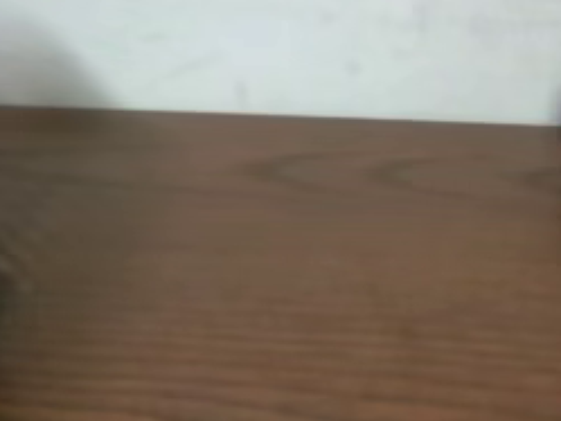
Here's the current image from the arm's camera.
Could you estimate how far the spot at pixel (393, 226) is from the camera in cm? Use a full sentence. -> The spot at pixel (393, 226) is at a depth of 46.9 centimetres.
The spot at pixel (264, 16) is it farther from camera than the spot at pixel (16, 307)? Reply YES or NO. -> YES
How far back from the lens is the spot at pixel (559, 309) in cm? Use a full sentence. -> The depth of the spot at pixel (559, 309) is 38.8 centimetres.
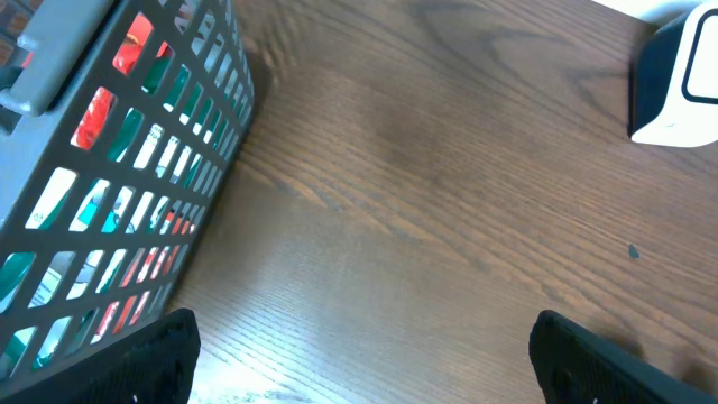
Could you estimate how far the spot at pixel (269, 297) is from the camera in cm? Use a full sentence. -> The spot at pixel (269, 297) is at a depth of 37.2 centimetres.
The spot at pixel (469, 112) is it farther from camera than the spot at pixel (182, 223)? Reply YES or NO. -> YES
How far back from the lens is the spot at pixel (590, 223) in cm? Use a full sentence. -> The depth of the spot at pixel (590, 223) is 39.7 centimetres.
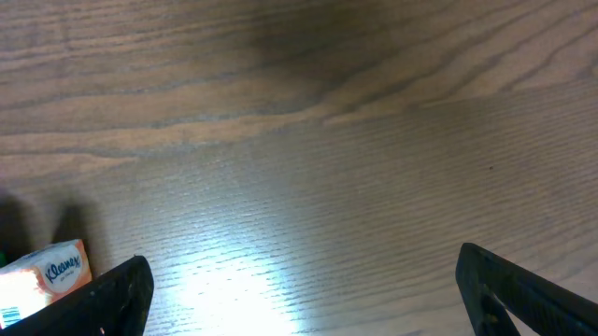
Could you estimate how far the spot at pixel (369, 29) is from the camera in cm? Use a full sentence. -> The spot at pixel (369, 29) is at a depth of 22.4 centimetres.
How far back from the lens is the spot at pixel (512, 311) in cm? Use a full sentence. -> The depth of the spot at pixel (512, 311) is 7.1 centimetres.
